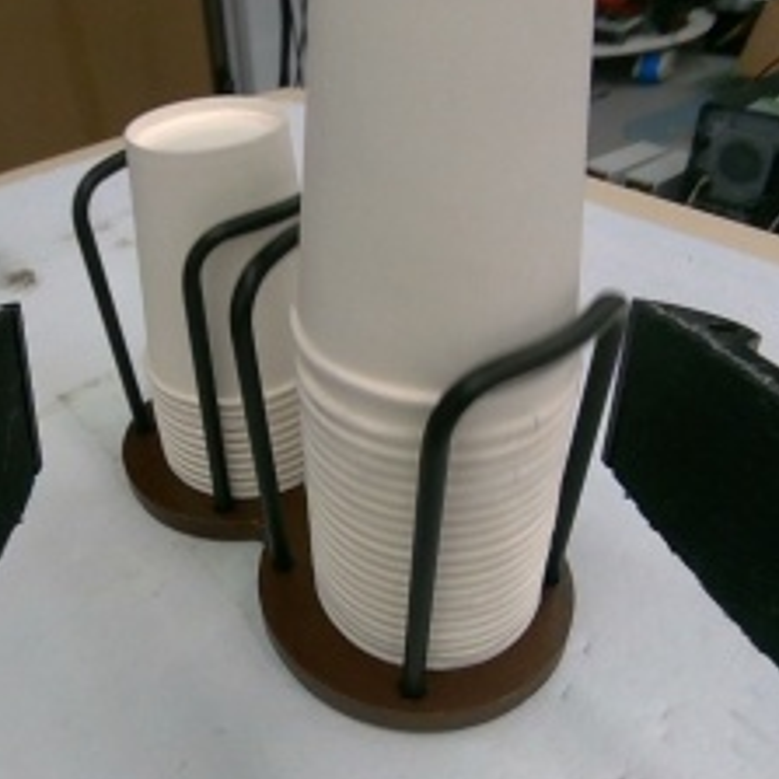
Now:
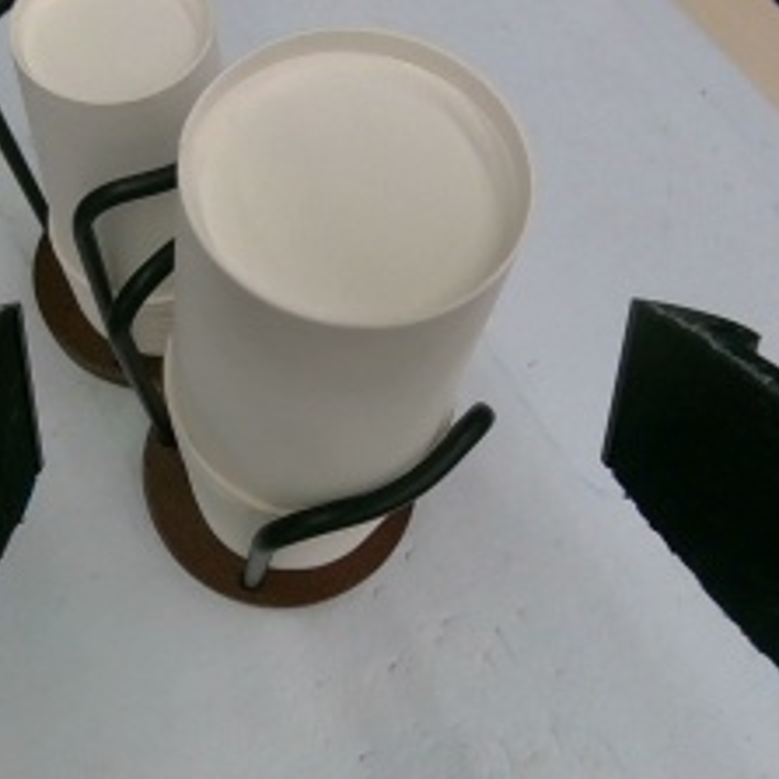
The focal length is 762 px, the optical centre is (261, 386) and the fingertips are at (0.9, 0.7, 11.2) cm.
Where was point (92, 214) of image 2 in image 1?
[199, 261]
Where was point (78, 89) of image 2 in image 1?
[183, 146]
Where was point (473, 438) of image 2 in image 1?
[605, 313]
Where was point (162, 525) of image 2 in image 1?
[292, 650]
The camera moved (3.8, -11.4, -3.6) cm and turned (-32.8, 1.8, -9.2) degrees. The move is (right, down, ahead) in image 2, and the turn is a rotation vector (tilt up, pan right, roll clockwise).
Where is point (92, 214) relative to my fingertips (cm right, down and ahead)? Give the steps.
Match in image 1: (199, 261)
Lens distortion: small
Without the rotation = (199, 261) rotated by (32.8, -1.8, 9.2) degrees = (221, -318)
Shift in y = -318 - 214 = -532 px
Pixels from centre = -318 - 386 = -704 px
Depth = (focal length × move down - pixels from centre × move ahead) / shift = (762 × (-11.4) - (-704) × (-3.6)) / (-532) = (-8686.8 - 2534.4) / (-532) = -11221.2 / (-532) = 21.1 cm
Right of the camera = (x - centre x) × depth / focal length = (92 - 261) × 21.1 / 762 = -4.7 cm
Down from the camera = (y - centre y) × depth / focal length = (214 - 386) × 21.1 / 762 = -4.8 cm
Offset = (right, down, depth) - fingertips = (-4.7, -4.8, 21.1) - (0.9, 0.7, 11.2) = (-5.6, -5.5, 9.9) cm
Would the fingertips close on that exact spot? no
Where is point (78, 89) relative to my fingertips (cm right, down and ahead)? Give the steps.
Match in image 1: (183, 146)
Lens distortion: small
Without the rotation = (183, 146) rotated by (32.8, -1.8, 9.2) degrees = (220, -552)
Shift in y = -552 - 89 = -641 px
Pixels from centre = -552 - 386 = -938 px
Depth = (focal length × move down - pixels from centre × move ahead) / shift = (762 × (-11.4) - (-938) × (-3.6)) / (-641) = (-8686.8 - 3376.8) / (-641) = -12063.6 / (-641) = 18.8 cm
Right of the camera = (x - centre x) × depth / focal length = (78 - 261) × 18.8 / 762 = -4.5 cm
Down from the camera = (y - centre y) × depth / focal length = (89 - 386) × 18.8 / 762 = -7.3 cm
Offset = (right, down, depth) - fingertips = (-4.5, -7.3, 18.8) - (0.9, 0.7, 11.2) = (-5.4, -8.0, 7.6) cm
Would the fingertips close on that exact spot? no
